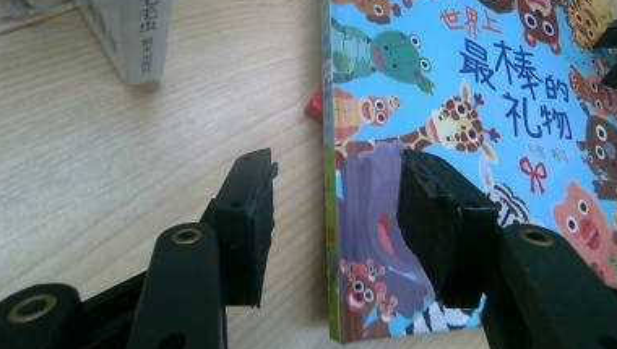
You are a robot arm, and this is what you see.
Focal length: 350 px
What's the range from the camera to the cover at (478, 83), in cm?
21 cm.
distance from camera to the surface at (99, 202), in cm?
13 cm.
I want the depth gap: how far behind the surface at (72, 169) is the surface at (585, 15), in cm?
15 cm.
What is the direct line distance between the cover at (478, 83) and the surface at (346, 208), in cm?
12 cm.
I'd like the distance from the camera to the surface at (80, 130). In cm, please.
14 cm.
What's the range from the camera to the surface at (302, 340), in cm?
15 cm.
